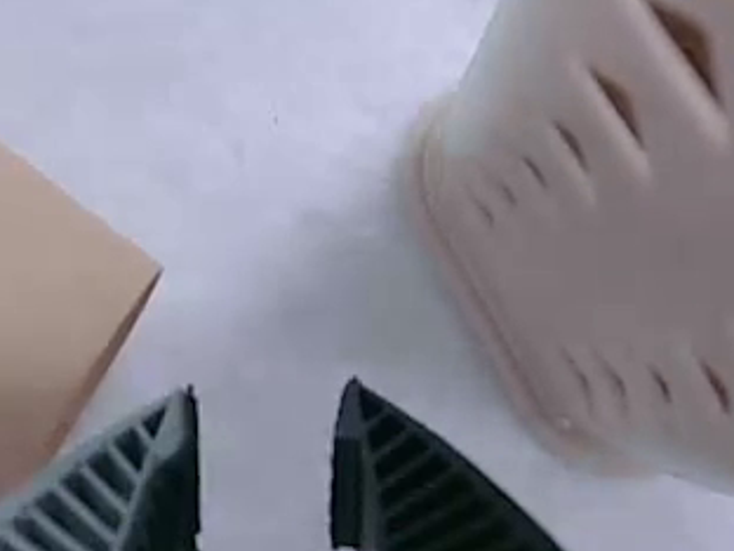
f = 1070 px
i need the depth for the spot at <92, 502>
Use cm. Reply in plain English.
Seen from the camera, the spot at <92, 502> lies at a depth of 11.3 cm.
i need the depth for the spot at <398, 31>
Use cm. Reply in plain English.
Seen from the camera, the spot at <398, 31> lies at a depth of 18.1 cm.
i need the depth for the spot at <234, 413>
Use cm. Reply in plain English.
Seen from the camera, the spot at <234, 413> lies at a depth of 17.6 cm.
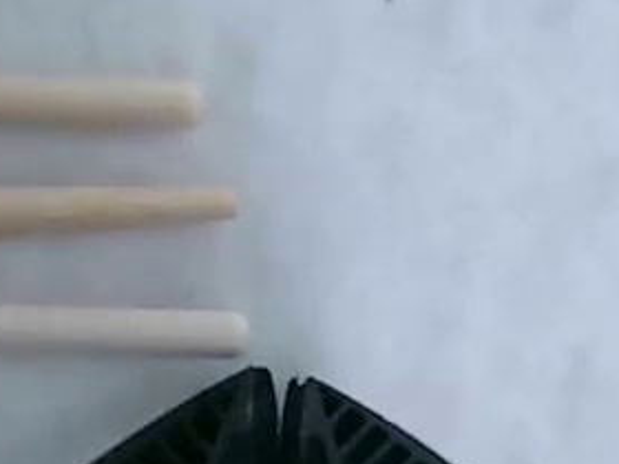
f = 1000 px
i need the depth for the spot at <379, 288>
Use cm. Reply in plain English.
Seen from the camera, the spot at <379, 288> lies at a depth of 13.0 cm.
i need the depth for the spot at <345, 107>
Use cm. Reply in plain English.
Seen from the camera, the spot at <345, 107> lies at a depth of 12.6 cm.
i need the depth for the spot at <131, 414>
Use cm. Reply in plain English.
Seen from the camera, the spot at <131, 414> lies at a depth of 12.8 cm.
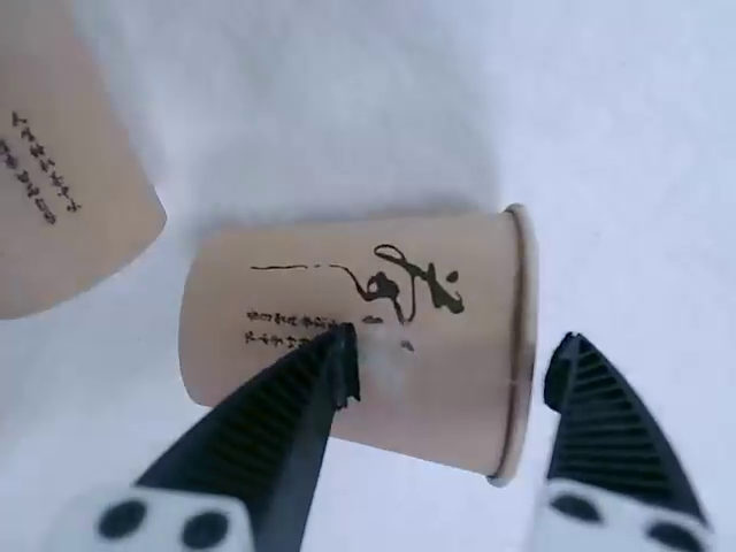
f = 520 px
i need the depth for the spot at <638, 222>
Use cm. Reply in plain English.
Seen from the camera, the spot at <638, 222> lies at a depth of 17.4 cm.
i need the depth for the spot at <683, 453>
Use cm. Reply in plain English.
Seen from the camera, the spot at <683, 453> lies at a depth of 22.2 cm.
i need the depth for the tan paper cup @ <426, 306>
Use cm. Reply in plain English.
Seen from the camera, the tan paper cup @ <426, 306> lies at a depth of 13.2 cm.
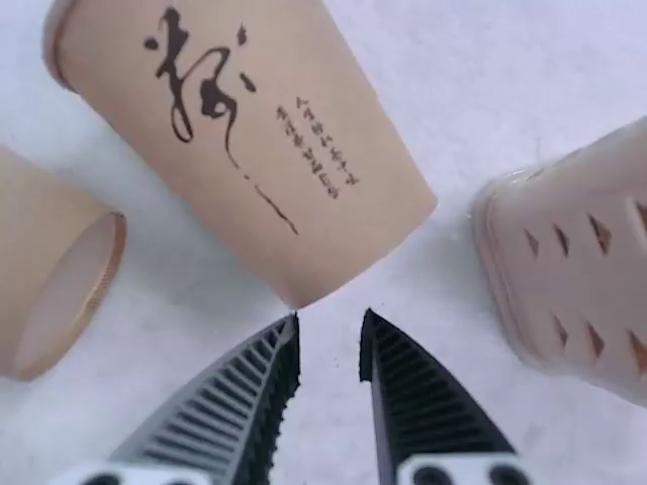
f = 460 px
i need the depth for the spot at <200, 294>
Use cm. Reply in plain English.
Seen from the camera, the spot at <200, 294> lies at a depth of 15.3 cm.
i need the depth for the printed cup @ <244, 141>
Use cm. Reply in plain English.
Seen from the camera, the printed cup @ <244, 141> lies at a depth of 10.2 cm.
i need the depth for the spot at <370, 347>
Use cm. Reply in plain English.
Seen from the camera, the spot at <370, 347> lies at a depth of 12.2 cm.
